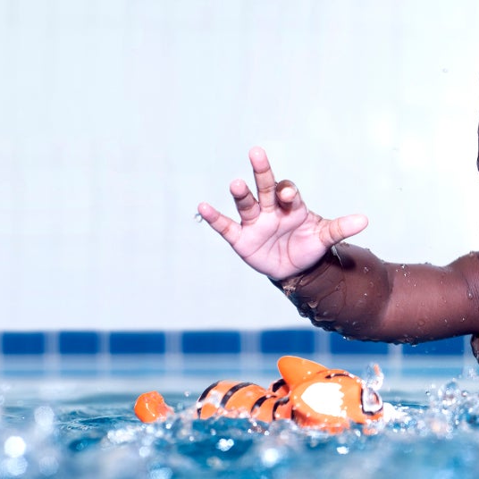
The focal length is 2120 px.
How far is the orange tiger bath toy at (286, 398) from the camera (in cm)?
111.7
